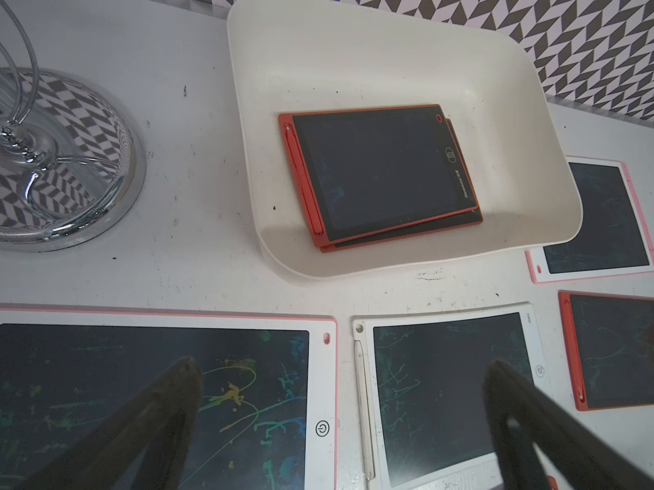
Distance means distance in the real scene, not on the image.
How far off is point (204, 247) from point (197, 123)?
0.451ft

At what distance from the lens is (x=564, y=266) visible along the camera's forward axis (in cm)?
41.1

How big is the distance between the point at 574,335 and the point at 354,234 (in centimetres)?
34.2

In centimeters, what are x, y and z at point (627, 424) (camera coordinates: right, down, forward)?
(39.3, 22.1, 36.8)

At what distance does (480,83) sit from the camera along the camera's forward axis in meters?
0.419

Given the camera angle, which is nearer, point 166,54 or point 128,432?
point 128,432

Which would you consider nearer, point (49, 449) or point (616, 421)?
point (49, 449)

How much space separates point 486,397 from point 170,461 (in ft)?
0.337

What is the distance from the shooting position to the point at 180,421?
83 mm

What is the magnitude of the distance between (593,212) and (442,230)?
30.6 centimetres

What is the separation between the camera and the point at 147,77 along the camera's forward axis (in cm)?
30.2

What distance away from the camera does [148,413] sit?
2.67 inches

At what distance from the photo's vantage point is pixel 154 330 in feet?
0.792

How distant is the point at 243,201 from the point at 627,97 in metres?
0.717

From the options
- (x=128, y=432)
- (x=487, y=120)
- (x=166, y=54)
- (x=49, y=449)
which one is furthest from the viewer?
(x=487, y=120)

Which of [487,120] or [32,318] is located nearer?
[32,318]

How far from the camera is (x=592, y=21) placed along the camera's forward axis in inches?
15.77

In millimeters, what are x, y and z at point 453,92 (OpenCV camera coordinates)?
(190, -216, 423)

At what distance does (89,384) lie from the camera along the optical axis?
217 millimetres

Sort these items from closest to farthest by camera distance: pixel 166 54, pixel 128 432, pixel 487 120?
pixel 128 432 → pixel 166 54 → pixel 487 120

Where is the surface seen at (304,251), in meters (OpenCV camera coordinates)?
(-0.024, 0.007, 0.296)

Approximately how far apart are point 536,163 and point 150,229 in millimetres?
467

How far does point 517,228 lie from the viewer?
369 mm
